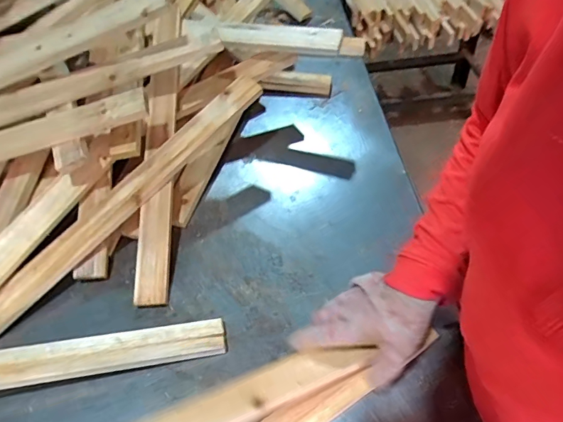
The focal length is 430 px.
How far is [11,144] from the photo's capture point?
58.4cm

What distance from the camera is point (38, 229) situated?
572 millimetres

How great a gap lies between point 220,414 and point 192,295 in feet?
0.570

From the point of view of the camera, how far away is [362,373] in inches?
18.37

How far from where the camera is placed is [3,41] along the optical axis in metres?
0.622

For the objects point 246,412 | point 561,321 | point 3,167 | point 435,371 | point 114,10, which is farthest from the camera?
point 3,167

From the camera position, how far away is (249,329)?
1.738 feet

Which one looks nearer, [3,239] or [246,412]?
[246,412]

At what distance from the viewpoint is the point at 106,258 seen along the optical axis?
0.589 metres

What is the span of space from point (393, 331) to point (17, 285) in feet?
1.507

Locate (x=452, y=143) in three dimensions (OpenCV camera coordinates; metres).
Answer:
(0.710, -0.281, 1.744)

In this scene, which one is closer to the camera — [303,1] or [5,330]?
[5,330]

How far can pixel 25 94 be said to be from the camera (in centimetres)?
60.5

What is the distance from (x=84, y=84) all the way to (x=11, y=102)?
9.9cm

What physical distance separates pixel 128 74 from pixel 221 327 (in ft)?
1.207

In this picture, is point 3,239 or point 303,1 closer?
point 3,239

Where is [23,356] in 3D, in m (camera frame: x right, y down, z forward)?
(-0.280, 0.160, 0.484)

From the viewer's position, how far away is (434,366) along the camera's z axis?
0.483 meters

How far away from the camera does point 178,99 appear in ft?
2.193

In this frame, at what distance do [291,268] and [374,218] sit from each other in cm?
14.3

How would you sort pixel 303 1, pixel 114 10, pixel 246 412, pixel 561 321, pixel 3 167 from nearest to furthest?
pixel 561 321 < pixel 246 412 < pixel 114 10 < pixel 3 167 < pixel 303 1

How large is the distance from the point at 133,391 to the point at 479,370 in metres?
0.376

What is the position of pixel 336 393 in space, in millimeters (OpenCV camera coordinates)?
(60, 197, 460)
